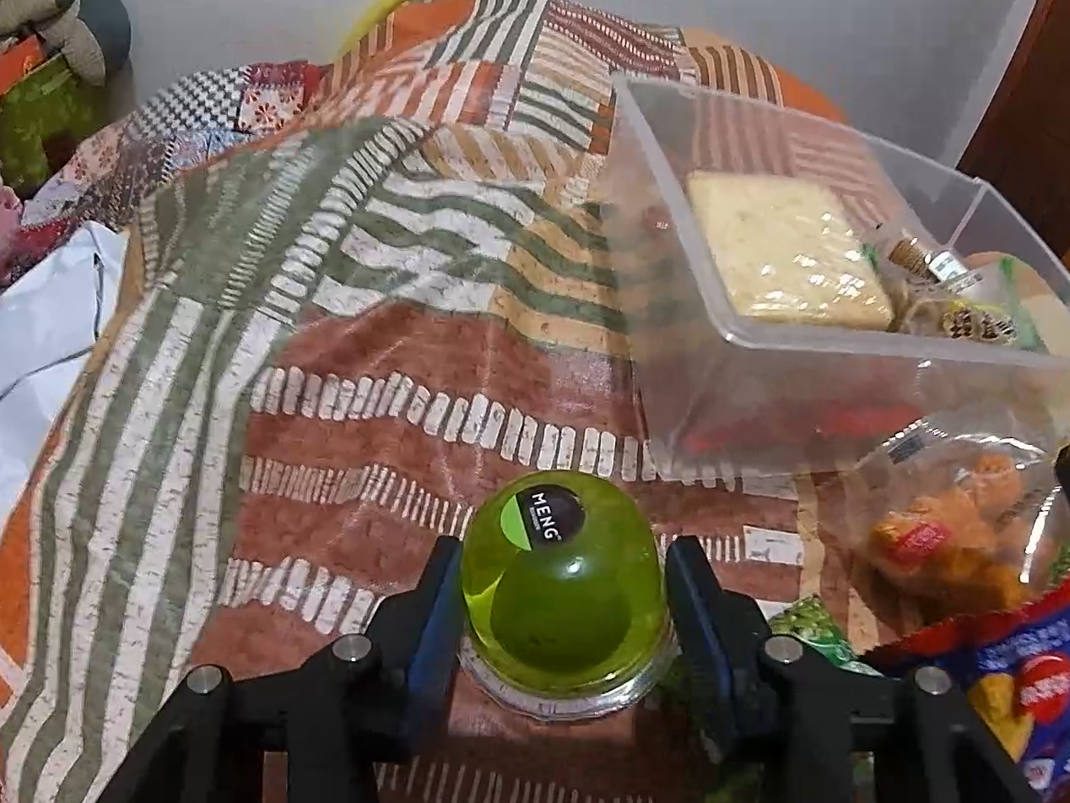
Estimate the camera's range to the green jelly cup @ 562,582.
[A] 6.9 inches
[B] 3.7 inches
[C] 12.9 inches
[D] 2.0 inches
B
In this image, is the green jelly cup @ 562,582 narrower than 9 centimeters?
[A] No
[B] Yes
B
